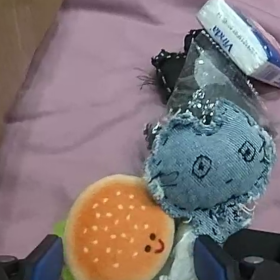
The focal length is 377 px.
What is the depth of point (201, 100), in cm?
18.6
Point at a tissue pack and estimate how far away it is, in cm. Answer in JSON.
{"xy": [245, 43], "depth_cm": 19.1}
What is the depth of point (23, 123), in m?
0.204
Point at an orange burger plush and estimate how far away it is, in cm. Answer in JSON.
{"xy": [116, 232], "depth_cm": 15.5}
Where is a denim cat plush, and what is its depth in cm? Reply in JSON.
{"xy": [207, 162], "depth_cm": 15.7}
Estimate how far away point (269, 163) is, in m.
0.166
